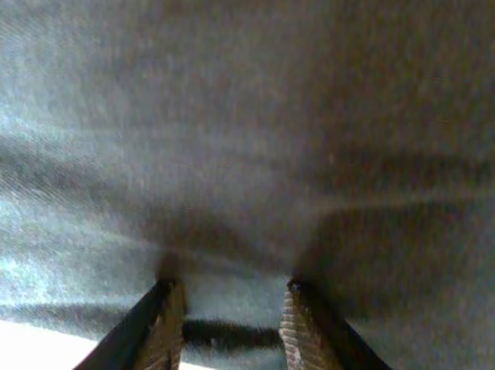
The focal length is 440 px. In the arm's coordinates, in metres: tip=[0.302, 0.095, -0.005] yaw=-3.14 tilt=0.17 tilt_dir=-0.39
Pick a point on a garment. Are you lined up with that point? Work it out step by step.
Garment: at (238, 98)
Spot straight below the gripper: (232, 299)
Error right in the picture ~ 0.000 m
Error up in the picture ~ 0.046 m
Picture right, in the arm's axes = (cos(yaw), sin(yaw)) = (cos(-3.14), sin(-3.14)) = (-1.000, -0.002)
Picture up, in the arm's axes = (-sin(yaw), cos(yaw)) = (0.002, -1.000)
Move = error right * picture right + error up * picture up = 0.000 * (-1.000, -0.002) + 0.046 * (0.002, -1.000) = (0.000, -0.046) m
Target = tip + move = (0.302, 0.095) + (0.000, -0.046) = (0.302, 0.049) m
Distance to move = sqrt(0.000**2 + (-0.046)**2) = 0.046 m
Lined up (within 0.02 m)? 0.046 >= 0.02, so no
